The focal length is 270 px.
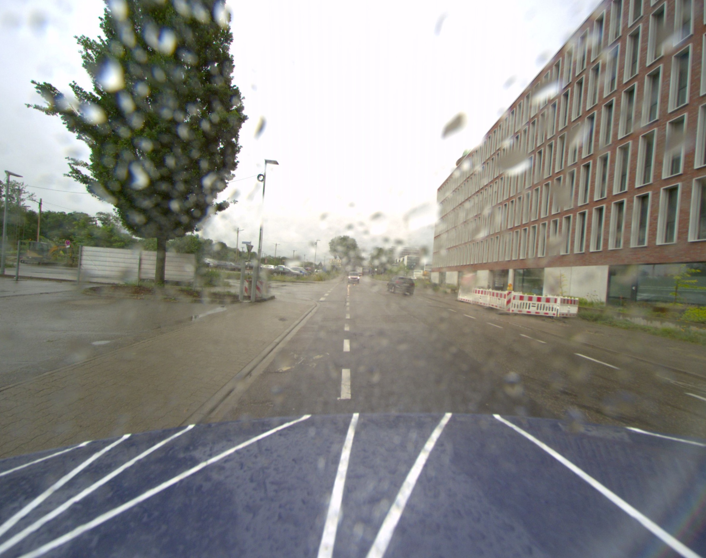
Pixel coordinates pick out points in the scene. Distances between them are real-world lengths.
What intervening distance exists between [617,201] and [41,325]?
2574 cm

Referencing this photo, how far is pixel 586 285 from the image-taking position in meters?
18.2

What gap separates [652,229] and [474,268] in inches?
913

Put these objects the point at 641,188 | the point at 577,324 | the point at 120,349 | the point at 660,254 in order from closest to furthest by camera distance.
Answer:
the point at 120,349 → the point at 577,324 → the point at 660,254 → the point at 641,188

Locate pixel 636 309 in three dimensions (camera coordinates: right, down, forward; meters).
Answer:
(12.99, 1.38, 12.38)

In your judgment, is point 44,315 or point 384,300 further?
point 384,300

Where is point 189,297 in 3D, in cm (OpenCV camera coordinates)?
(-634, 73, 1074)

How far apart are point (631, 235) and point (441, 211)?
4157cm

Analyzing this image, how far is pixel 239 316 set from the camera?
8.67m

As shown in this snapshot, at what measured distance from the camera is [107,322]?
6.59m

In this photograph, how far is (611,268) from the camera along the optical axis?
53.8 feet

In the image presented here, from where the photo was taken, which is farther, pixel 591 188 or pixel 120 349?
pixel 591 188

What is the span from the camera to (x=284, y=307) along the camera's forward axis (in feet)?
37.7

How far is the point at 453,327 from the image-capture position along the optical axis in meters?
8.61

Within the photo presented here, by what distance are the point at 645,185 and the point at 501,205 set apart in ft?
54.7

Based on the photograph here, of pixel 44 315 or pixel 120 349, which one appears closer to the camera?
pixel 120 349

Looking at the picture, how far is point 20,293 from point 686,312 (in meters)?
24.9

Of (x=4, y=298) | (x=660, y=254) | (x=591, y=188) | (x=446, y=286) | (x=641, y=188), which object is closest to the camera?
(x=4, y=298)

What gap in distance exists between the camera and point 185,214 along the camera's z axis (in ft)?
36.4

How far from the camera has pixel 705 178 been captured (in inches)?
480

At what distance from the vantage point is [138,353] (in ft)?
15.2

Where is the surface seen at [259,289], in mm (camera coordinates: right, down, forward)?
(-4172, 475, 12386)

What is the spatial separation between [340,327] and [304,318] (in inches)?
81.1
